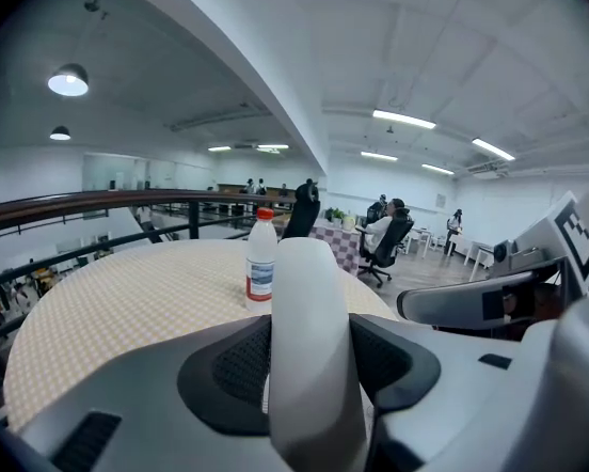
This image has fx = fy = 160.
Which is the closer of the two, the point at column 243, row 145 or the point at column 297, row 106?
the point at column 297, row 106
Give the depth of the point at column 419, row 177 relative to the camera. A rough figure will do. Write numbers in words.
four hundred eighty-four centimetres
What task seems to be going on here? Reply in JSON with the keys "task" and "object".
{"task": "reaching toward or handling a bottle on a table with a gripper", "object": "white bottle with a red cap"}
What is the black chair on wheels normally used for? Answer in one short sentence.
It is normally used for sitting at a desk.
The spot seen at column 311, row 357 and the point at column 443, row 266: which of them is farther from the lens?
the point at column 443, row 266
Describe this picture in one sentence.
A wide-angle view past a gripper shows a white bottle with a red cap on a checkered round table, with a railing, office chairs and people in a large white room behind it.
